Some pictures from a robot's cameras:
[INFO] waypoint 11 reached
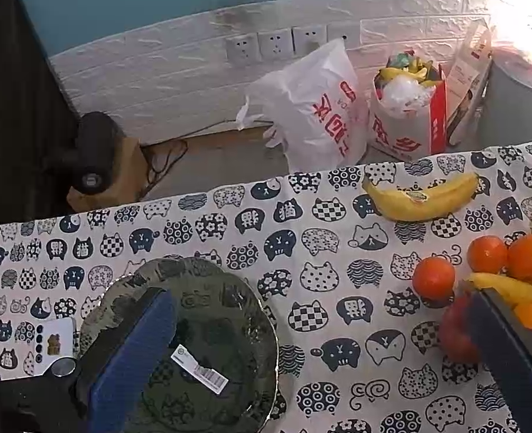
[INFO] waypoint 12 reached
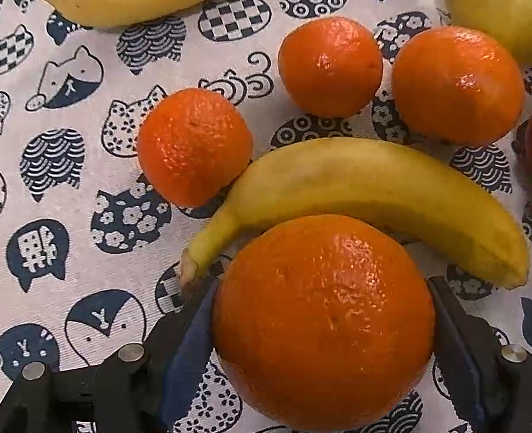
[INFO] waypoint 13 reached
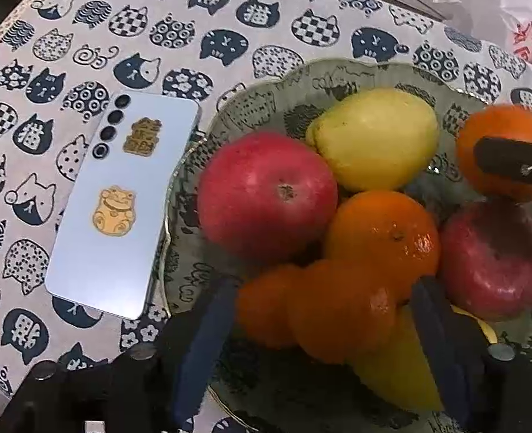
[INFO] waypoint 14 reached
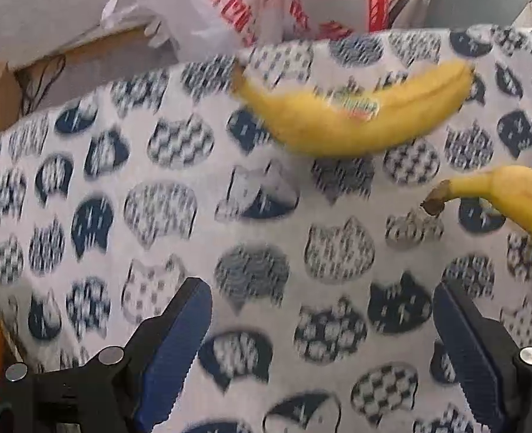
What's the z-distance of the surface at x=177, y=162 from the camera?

Approximately 21.6 centimetres.

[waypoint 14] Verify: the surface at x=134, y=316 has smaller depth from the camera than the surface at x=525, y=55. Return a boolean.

True

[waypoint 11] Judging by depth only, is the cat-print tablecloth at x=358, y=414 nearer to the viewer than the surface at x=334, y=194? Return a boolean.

True

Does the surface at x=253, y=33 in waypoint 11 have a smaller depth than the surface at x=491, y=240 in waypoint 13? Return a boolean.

False

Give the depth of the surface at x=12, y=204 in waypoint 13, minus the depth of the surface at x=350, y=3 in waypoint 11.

-51.8 centimetres.

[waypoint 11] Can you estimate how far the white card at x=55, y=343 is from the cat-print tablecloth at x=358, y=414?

Approximately 39.0 centimetres.

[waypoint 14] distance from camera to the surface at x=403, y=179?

Approximately 22.2 centimetres.

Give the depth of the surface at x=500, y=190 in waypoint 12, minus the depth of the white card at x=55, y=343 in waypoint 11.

-24.8 centimetres.

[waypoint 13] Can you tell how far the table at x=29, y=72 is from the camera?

Approximately 25.8 centimetres.

